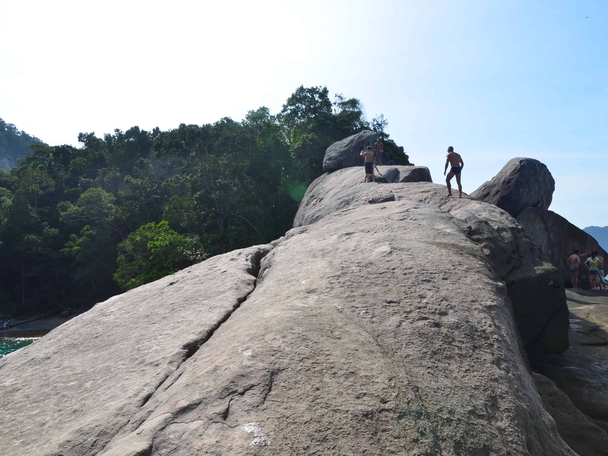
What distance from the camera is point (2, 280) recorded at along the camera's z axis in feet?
127

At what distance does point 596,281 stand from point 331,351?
1529cm

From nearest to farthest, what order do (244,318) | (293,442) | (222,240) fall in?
(293,442) → (244,318) → (222,240)

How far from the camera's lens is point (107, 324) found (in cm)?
574

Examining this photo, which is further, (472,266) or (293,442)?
(472,266)

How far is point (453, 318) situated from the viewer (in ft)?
13.4

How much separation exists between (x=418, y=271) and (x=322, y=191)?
11617mm

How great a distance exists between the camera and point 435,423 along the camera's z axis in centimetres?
294

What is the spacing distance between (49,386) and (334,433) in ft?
11.0

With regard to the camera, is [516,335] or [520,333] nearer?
[516,335]

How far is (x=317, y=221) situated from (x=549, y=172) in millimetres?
10050

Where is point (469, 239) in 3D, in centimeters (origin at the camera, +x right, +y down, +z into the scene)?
(246, 17, 636)

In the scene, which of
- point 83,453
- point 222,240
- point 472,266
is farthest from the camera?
point 222,240

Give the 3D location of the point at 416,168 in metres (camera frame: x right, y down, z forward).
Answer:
(3.83, -2.04, 14.59)

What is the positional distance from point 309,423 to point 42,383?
3.41 meters

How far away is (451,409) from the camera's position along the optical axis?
3.08 m

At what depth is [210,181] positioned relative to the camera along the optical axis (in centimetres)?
2894

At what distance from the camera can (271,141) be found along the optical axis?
3365 cm

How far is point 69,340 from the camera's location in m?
5.59

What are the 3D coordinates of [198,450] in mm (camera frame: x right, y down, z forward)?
(-640, 1350, 2628)

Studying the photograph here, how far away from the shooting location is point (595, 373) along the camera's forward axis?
771cm

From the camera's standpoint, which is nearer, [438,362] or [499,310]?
[438,362]

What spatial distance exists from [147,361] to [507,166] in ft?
48.2
